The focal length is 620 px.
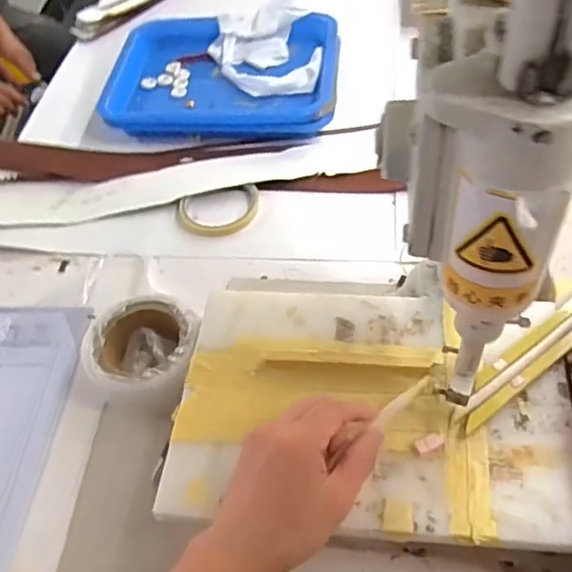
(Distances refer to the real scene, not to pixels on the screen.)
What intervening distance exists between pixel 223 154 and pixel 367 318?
12.16 inches

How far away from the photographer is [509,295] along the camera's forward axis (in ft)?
1.04

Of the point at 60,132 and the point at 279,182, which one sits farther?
the point at 60,132

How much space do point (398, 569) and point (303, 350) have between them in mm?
180

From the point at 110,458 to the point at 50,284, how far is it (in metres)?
0.22

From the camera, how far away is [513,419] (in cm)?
44.0

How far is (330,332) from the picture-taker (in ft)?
1.66

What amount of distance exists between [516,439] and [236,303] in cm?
24.9

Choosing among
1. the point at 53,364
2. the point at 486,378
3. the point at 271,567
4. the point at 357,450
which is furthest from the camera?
the point at 53,364

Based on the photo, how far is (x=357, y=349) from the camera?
0.49 metres

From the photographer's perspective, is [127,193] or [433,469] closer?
[433,469]

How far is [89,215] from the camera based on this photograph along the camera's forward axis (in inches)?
26.84

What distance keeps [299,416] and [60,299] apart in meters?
0.35

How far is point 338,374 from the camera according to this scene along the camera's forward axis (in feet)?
1.55

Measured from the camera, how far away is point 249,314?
0.52 metres

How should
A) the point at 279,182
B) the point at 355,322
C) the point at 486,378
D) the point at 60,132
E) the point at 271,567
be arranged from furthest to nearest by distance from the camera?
1. the point at 60,132
2. the point at 279,182
3. the point at 355,322
4. the point at 486,378
5. the point at 271,567

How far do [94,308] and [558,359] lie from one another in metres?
0.42

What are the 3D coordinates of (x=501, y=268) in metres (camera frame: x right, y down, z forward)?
(0.108, -0.009, 0.303)

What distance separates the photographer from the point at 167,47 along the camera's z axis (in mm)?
827

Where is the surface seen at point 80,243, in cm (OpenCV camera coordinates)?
(-21.5, -4.4, 66.8)

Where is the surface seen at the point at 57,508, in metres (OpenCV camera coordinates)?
(-0.182, 0.178, 0.499)

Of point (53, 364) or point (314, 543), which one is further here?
point (53, 364)

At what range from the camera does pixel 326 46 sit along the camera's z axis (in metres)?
0.79
